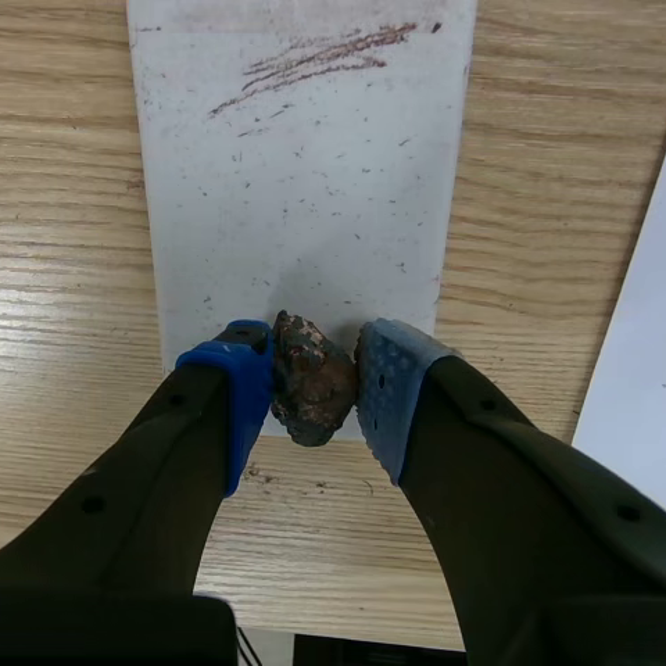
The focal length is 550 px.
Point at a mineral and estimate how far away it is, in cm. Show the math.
Location: (307, 375)
Edge pixels: (274, 378), (357, 378)
Size in pixels = 357 - 274 = 83 px
True size ≈ 2.0 cm
Depth = focal length * true size / size in pixels = 550 * 2.0 / 83 = 13.3 cm
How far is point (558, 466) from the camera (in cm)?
7.9
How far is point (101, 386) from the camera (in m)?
0.146
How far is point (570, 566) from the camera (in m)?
0.072
